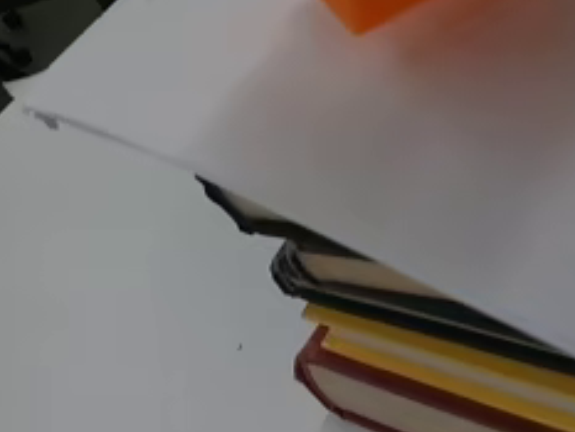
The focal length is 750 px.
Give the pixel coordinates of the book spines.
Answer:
[492, 386]

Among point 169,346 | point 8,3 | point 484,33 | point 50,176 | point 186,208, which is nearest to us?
point 484,33

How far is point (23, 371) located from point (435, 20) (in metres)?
0.30

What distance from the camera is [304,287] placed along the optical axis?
0.23 meters

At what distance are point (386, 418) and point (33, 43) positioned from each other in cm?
211.7

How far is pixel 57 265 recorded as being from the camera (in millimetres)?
418

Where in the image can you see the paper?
[465,141]

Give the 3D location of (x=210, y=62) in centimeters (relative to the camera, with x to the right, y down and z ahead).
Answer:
(-1.6, -3.3, 15.8)

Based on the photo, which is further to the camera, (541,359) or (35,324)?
(35,324)

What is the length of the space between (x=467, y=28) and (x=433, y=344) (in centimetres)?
10.8

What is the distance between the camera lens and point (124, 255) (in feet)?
1.32

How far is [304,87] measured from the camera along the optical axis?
0.462 ft

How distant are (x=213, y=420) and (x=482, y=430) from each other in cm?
12.5

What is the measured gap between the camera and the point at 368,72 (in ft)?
0.45

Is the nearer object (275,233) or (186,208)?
(275,233)

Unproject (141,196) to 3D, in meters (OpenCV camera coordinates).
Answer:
(-0.083, -0.011, 0.431)

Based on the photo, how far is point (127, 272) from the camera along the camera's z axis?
392 mm

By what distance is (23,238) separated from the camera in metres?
0.45

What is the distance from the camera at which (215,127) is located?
0.14 metres
